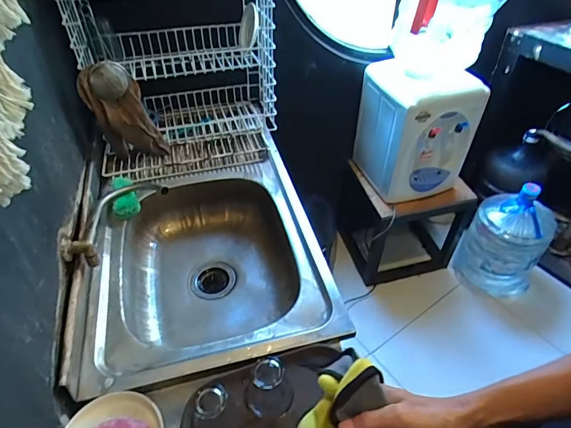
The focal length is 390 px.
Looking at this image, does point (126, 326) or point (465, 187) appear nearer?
point (126, 326)

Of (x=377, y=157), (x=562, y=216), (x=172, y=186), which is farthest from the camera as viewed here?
(x=562, y=216)

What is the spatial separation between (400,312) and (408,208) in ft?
1.651

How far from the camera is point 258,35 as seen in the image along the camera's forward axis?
3.751 ft

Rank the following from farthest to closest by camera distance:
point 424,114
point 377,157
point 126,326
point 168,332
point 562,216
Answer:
point 562,216, point 377,157, point 424,114, point 168,332, point 126,326

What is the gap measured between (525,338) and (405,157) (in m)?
0.936

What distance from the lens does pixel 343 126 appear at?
5.146 ft

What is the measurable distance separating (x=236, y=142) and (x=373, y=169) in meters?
0.588

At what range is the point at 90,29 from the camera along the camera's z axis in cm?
89.7

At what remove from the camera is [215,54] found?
3.469ft

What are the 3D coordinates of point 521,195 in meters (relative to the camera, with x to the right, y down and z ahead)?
(0.868, -0.067, 1.448)

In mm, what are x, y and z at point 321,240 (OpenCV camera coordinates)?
(165, 121, 1791)

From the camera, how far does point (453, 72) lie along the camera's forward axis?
1278 millimetres

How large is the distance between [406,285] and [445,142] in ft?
2.250

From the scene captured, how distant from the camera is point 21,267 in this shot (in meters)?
0.573

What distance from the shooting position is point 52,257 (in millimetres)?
689

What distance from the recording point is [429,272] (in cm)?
175.5

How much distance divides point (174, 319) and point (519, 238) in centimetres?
130.0

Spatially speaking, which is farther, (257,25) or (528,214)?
(528,214)

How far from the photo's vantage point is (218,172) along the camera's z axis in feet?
3.519

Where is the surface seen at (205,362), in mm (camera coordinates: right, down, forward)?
(-140, 260, 686)

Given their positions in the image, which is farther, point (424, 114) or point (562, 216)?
point (562, 216)

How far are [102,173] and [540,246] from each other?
1.540 m
